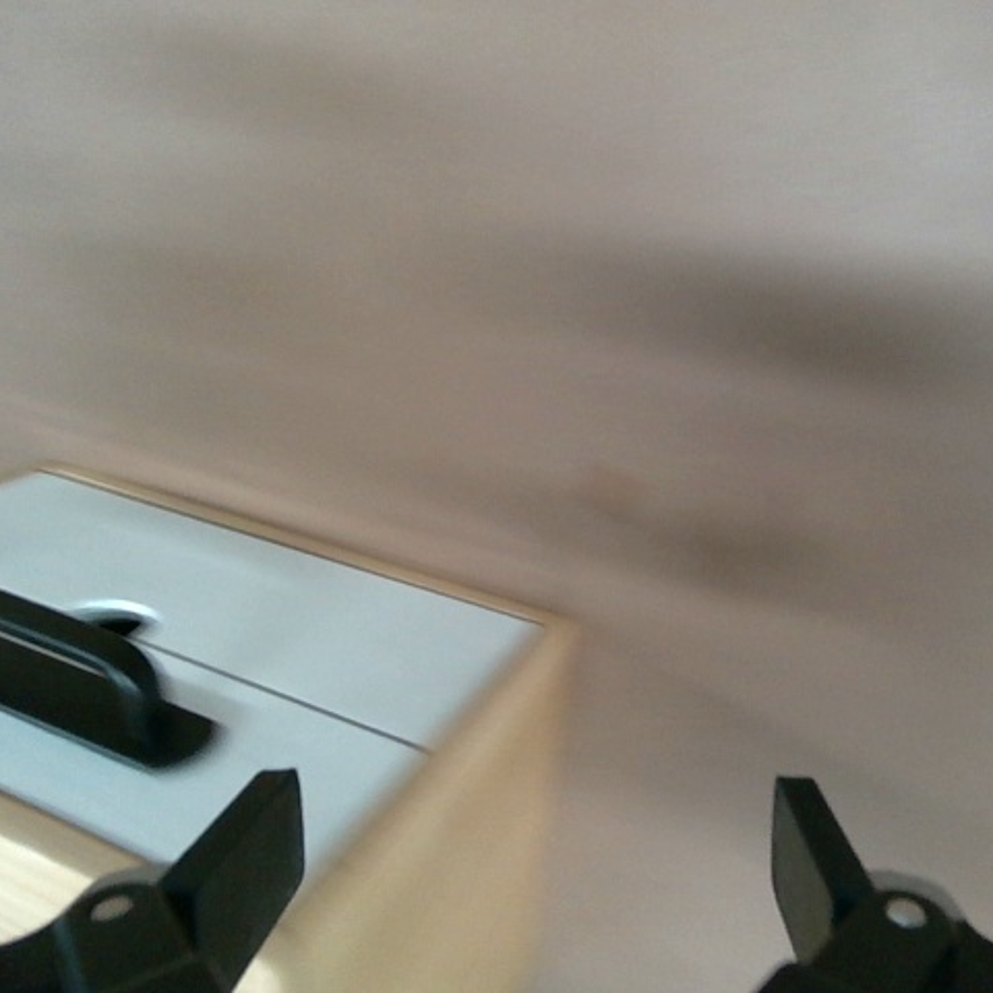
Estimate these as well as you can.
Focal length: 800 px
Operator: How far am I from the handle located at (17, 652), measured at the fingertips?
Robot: around 223 mm
